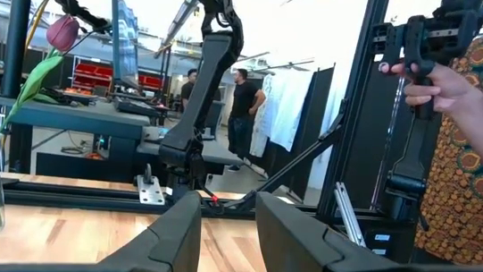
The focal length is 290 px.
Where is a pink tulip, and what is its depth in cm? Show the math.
Position in the image: (61, 33)
Endpoints: (51, 45), (76, 20)
Apparent size = √((76 − 51)² + (45 − 20)²) = 35 px
Real size ≈ 4.5 cm
Distance = focal length × real size ÷ apparent size = 290 × 4.5 ÷ 35 = 37.3 cm
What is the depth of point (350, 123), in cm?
65.2
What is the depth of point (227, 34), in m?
0.589
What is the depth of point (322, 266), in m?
0.059
